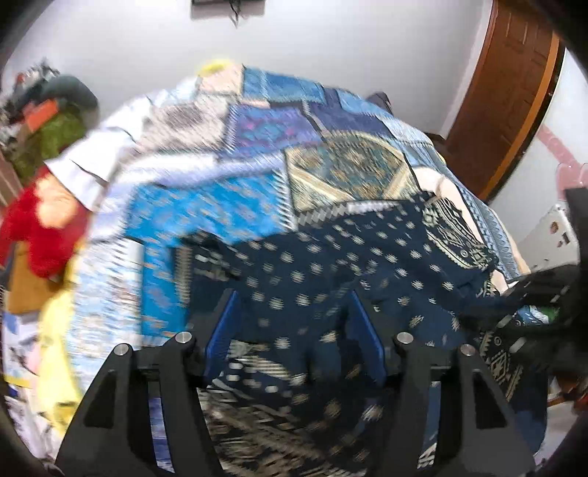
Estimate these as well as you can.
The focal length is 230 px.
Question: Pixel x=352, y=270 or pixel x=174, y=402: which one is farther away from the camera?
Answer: pixel x=352, y=270

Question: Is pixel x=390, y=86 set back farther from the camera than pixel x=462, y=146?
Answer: no

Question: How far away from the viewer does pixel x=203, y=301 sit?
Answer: 0.251 meters

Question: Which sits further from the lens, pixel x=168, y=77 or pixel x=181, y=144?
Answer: pixel x=168, y=77

